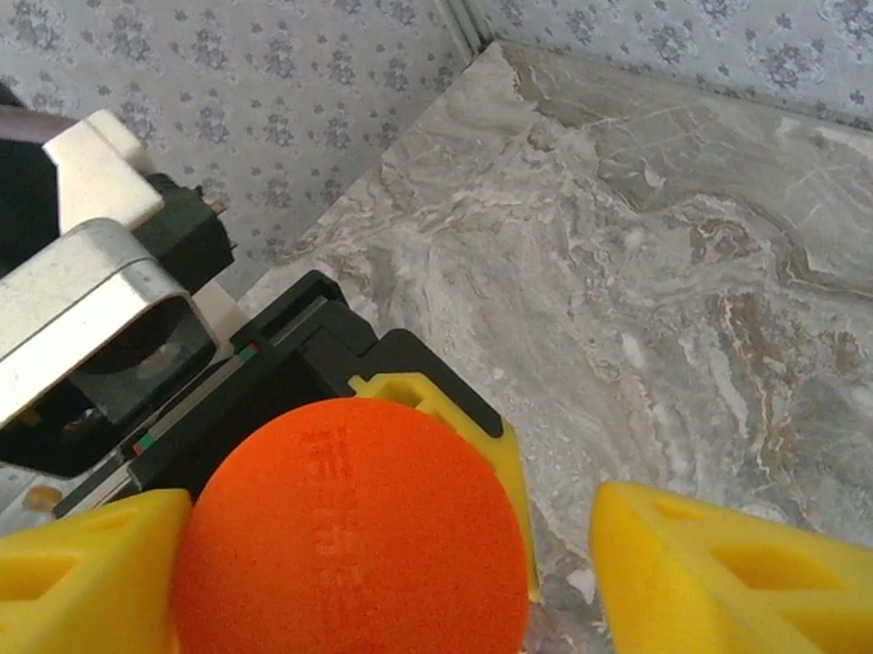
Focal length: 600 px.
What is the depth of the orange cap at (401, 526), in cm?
8.4
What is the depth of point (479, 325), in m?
0.567
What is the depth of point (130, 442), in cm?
15.4
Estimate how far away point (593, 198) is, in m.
0.580
